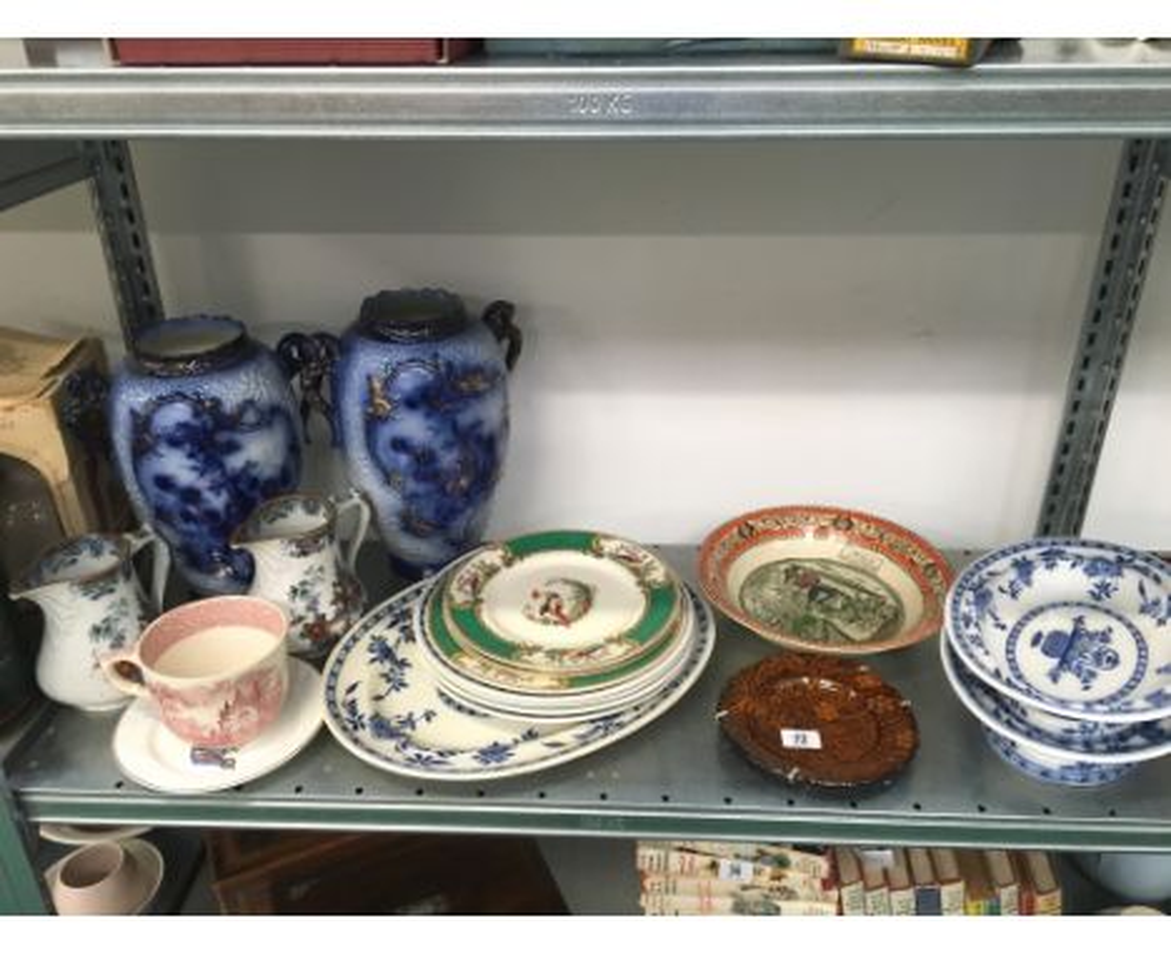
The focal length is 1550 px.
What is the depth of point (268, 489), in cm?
165.5
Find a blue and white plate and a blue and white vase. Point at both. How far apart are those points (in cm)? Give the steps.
Blue and white plate: pixel (451, 729), depth ~ 159.8 cm
Blue and white vase: pixel (416, 416), depth ~ 162.1 cm
Difference across the image ~ 32.5 cm
Depth difference = 162.1 - 159.8 = 2.3 cm
Distance = sqrt(difference across the image**2 + depth difference**2) = sqrt(32.5**2 + 2.3**2) = 32.6 cm
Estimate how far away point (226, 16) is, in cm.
128.4
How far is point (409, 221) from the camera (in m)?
1.764
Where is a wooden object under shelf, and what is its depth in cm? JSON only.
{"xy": [379, 874], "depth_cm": 190.0}
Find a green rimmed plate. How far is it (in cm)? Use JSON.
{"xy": [536, 679], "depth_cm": 155.7}
